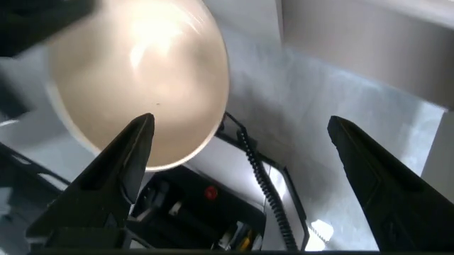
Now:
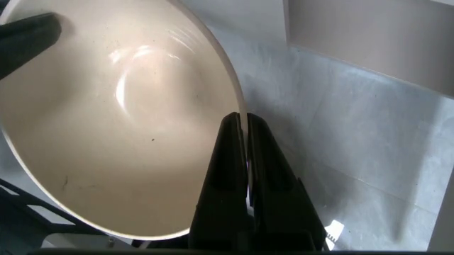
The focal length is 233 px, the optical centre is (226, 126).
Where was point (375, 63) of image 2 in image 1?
[361, 66]
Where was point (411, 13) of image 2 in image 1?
[395, 23]
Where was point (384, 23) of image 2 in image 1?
[370, 30]
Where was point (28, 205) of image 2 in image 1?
[38, 173]
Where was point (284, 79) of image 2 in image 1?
[279, 78]
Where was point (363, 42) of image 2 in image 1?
[351, 47]
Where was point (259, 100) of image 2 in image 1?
[255, 96]
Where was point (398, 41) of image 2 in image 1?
[382, 47]
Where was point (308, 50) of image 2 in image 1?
[301, 51]
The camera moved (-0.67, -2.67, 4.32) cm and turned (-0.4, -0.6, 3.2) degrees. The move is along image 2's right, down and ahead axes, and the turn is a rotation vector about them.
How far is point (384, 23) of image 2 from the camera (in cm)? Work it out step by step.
Same point in image 1: (370, 30)
Lens distortion: small
With the camera's turn undone = (370, 30) rotated by (0.4, 0.6, -3.2) degrees = (368, 19)
Shift in x = 368 - 384 = -16 px
Pixels from centre = 368 - 226 = 142 px
Depth = (focal length × move right - pixels from centre × move ahead) / shift = (233 × (-0.67) - 142 × 4.32) / (-16) = (-156.11 - 613.44) / (-16) = -769.55 / (-16) = 48.1 cm
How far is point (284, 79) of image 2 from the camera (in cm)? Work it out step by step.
Same point in image 1: (279, 78)
Lens distortion: small
With the camera's turn undone = (279, 78) rotated by (0.4, 0.6, -3.2) degrees = (279, 73)
Shift in y = 73 - 79 = -6 px, too small to triangulate
Depth ≈ 66.2 cm
